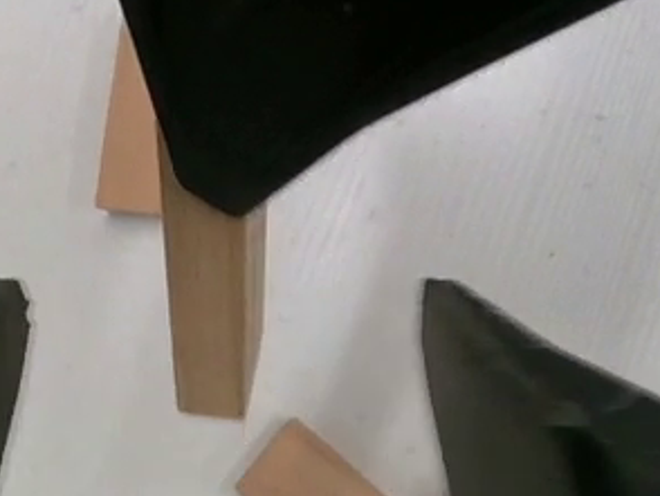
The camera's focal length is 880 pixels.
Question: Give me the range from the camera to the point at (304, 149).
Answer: 11.6 cm.

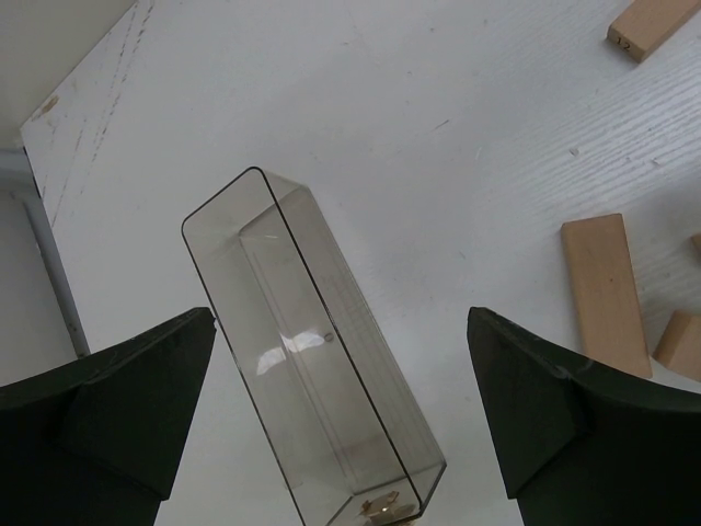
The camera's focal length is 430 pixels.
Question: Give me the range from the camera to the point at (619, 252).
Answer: 22.9 cm.

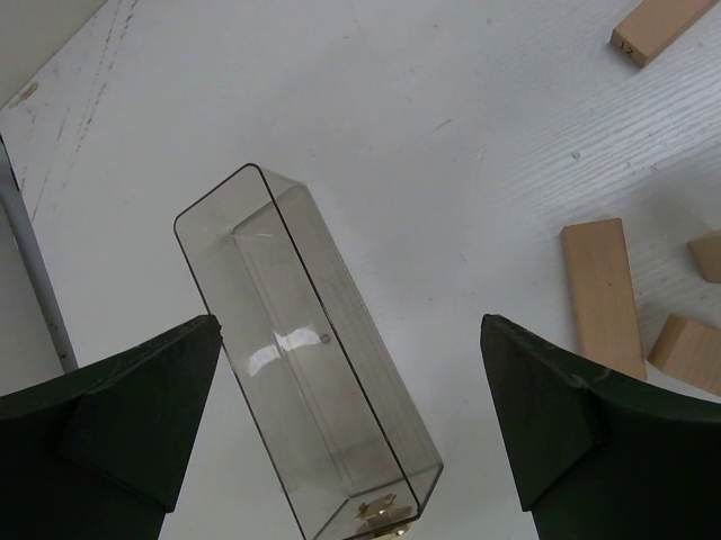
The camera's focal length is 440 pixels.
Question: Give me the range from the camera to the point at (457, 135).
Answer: 28.2 cm.

